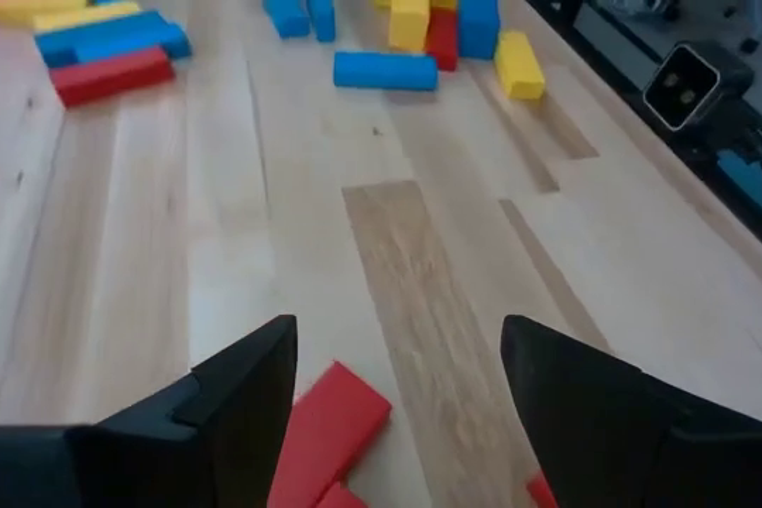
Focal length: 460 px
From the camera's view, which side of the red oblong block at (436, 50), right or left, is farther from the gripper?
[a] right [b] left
a
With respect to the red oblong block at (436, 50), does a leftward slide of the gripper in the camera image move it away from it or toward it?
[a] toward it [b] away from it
b
